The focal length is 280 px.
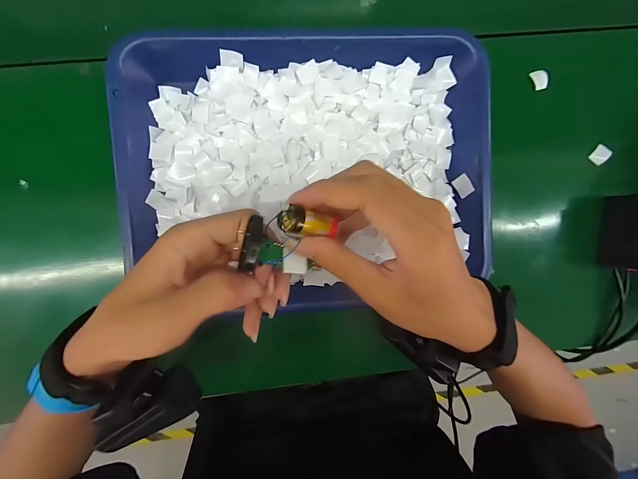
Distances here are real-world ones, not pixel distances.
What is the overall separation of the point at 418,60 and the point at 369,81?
0.050 m

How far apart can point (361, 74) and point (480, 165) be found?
0.144m

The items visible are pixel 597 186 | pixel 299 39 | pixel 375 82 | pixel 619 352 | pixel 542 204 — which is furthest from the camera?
pixel 619 352

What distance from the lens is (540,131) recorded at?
1.655 ft

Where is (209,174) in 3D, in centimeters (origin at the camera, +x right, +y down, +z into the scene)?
(-10.2, -6.1, 26.6)

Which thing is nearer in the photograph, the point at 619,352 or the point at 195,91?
the point at 195,91

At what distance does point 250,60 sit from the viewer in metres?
0.256

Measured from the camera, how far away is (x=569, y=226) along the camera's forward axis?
35.5 centimetres

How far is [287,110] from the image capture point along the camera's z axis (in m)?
0.273

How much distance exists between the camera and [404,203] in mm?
141

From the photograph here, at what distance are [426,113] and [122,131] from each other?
0.280 metres

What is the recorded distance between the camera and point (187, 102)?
0.887 ft

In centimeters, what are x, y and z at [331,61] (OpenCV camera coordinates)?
(1.2, -16.6, 26.5)

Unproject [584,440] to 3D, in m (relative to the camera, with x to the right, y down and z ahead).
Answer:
(0.231, 0.174, 0.247)

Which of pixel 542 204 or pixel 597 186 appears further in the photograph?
pixel 542 204

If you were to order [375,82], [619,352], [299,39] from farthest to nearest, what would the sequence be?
[619,352] → [375,82] → [299,39]

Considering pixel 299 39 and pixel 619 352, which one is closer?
pixel 299 39

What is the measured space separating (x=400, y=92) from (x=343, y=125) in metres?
0.065

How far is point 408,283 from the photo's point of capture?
0.157 metres

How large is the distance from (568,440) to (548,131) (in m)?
0.472

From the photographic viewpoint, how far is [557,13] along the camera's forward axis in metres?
0.375

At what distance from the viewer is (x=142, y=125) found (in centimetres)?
25.9

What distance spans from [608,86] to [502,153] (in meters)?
0.179
